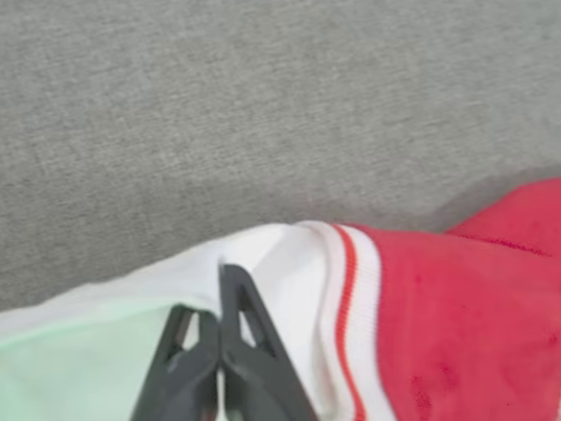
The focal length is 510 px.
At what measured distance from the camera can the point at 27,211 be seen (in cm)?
15.7

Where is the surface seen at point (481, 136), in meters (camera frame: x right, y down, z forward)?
(0.091, -0.034, 0.248)

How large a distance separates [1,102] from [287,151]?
0.103m

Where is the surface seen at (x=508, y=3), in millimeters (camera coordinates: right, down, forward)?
(116, -106, 274)

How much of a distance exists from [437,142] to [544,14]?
115 millimetres

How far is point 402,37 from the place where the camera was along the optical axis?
0.777ft

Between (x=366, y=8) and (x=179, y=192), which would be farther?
(x=366, y=8)

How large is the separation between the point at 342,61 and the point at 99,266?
130 millimetres

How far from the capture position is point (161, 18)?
187 mm

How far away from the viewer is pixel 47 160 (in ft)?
0.530

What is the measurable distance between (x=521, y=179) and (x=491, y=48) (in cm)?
6.6

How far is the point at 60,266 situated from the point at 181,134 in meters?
0.062

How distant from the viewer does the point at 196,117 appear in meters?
0.186

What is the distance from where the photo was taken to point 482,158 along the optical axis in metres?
0.245

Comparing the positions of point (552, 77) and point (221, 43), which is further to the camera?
point (552, 77)

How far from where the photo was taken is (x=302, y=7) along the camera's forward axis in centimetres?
21.5

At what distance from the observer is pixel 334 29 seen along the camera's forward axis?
22.1cm

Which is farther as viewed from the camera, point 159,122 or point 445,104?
point 445,104

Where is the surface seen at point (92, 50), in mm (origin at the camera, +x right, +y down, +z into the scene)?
(-66, -56, 174)

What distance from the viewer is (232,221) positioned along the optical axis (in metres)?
0.186

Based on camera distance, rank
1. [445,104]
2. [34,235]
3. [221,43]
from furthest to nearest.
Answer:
[445,104]
[221,43]
[34,235]

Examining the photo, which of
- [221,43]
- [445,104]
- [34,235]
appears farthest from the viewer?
[445,104]

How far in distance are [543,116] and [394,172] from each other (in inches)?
3.99
